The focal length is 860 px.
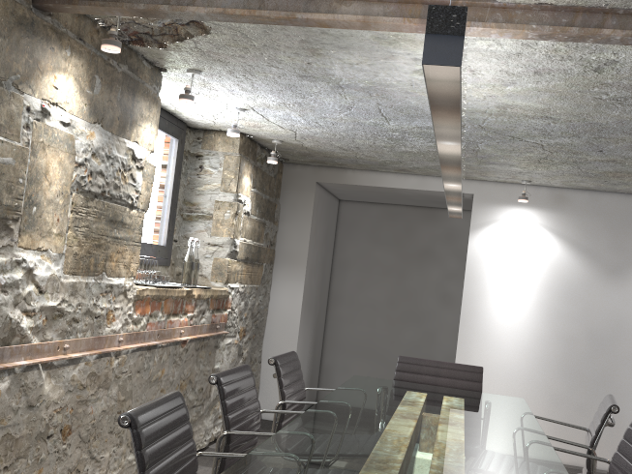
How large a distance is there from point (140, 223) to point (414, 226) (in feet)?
15.0

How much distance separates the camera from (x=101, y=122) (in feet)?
11.9

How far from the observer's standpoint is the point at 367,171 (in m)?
7.10

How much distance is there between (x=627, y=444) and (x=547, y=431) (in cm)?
374

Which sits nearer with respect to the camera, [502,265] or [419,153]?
[419,153]

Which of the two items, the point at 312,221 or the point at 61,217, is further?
the point at 312,221

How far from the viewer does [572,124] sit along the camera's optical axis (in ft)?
14.6

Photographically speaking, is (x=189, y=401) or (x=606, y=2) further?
(x=189, y=401)

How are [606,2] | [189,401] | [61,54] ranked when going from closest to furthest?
[606,2]
[61,54]
[189,401]

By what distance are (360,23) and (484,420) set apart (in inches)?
67.8

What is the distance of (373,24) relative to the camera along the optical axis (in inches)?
111

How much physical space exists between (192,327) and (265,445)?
262 cm

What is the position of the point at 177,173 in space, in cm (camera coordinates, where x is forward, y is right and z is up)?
(570, -92, 42)

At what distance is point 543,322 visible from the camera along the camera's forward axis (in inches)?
267

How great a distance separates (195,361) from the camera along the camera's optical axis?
529 cm

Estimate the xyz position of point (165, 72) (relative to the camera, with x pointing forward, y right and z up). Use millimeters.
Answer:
(4283, -754, 823)

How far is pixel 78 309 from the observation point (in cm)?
358

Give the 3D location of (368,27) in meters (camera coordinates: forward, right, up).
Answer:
(2.87, 0.17, 0.70)

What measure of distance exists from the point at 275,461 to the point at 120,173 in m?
1.94

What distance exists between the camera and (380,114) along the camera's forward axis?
15.6 feet

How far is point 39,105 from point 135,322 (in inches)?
56.5

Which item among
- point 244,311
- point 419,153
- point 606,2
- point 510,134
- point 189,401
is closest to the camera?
point 606,2

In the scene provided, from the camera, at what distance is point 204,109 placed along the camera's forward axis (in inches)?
205
